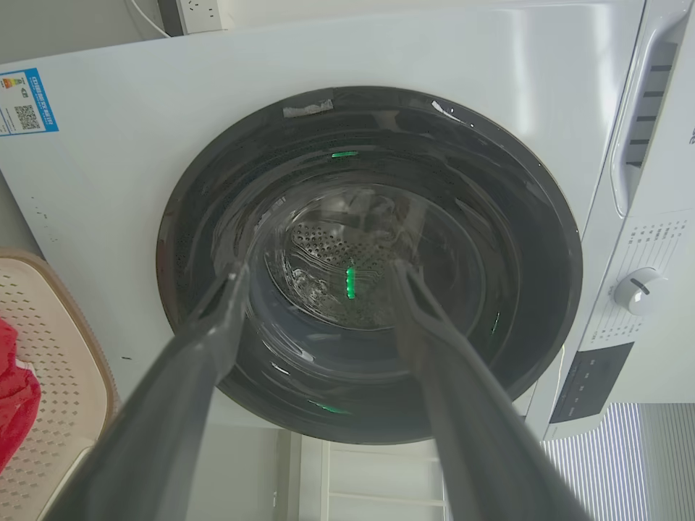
In three-dimensional space, how far apart are the spot at 178,86 and the basket at 73,341 in inches? Leave out the unit. -> 13.4
The spot at 11,379 and the spot at 363,147: distance in inches? Leave out the unit. -> 19.9
Which one is less deep in the scene, the spot at 178,86 or the basket at 73,341? -> spot at 178,86
Can you measure the spot at 9,396 to the spot at 573,169 in inches? Leave out the unit. -> 27.2
In terms of distance to the camera, which is greater: the spot at 444,19 or the spot at 11,379? -> spot at 11,379
